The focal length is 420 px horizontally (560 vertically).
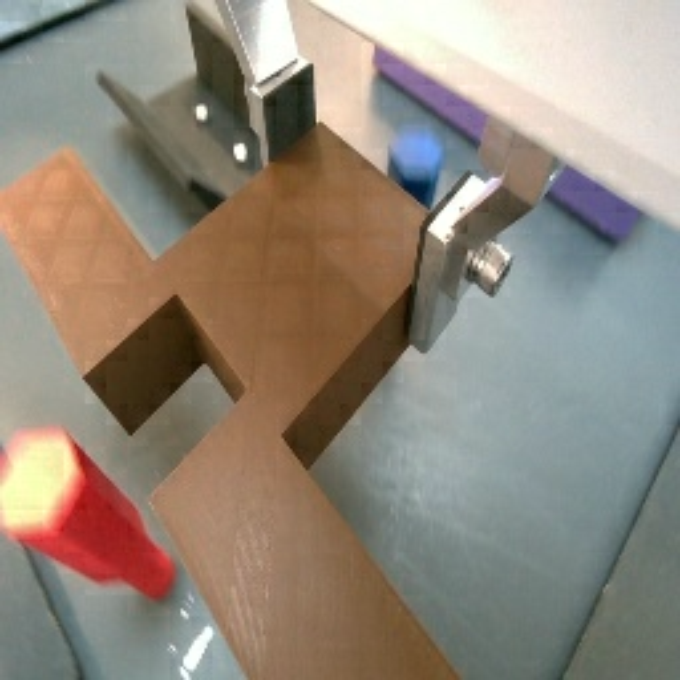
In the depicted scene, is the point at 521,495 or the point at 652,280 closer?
the point at 521,495

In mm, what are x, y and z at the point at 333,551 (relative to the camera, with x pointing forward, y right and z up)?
(90, 0, -35)

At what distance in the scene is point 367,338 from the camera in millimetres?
119

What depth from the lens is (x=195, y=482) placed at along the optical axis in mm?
98

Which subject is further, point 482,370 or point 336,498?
point 482,370

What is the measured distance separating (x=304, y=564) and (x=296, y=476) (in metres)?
0.01

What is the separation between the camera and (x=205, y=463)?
100 millimetres

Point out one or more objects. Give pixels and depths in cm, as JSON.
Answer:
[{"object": "red peg", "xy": [81, 521], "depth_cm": 11.6}]

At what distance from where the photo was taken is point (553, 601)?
0.19 metres

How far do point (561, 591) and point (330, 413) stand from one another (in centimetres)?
15.1

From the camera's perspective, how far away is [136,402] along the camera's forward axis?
135 millimetres

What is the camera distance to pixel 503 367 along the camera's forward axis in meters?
0.25

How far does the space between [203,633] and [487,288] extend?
6.46 inches

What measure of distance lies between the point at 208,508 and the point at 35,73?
0.41 metres

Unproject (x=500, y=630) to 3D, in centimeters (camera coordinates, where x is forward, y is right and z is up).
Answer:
(18.8, 7.7, -10.0)

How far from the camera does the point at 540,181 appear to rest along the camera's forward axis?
0.296 ft

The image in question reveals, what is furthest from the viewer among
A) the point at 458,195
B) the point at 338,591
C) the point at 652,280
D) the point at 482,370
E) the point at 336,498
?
the point at 652,280

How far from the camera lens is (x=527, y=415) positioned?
0.23 m
